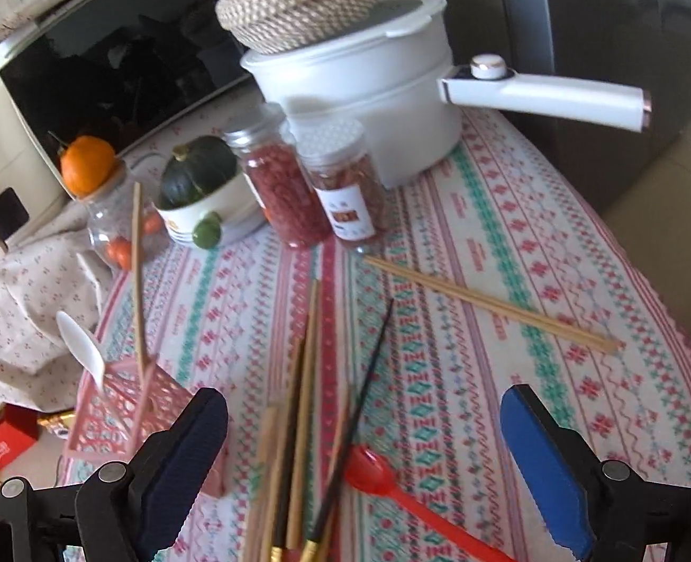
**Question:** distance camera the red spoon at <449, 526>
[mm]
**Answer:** From the viewpoint of this photo, the red spoon at <449, 526> is 197 mm away.

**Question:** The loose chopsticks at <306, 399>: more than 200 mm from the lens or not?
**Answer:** yes

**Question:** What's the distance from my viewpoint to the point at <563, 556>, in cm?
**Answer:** From the lens, the point at <563, 556> is about 15.7 cm away.

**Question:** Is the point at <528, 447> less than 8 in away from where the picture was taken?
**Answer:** yes

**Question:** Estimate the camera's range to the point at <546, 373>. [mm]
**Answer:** Along the camera's viewing axis, the point at <546, 373> is 241 mm out.

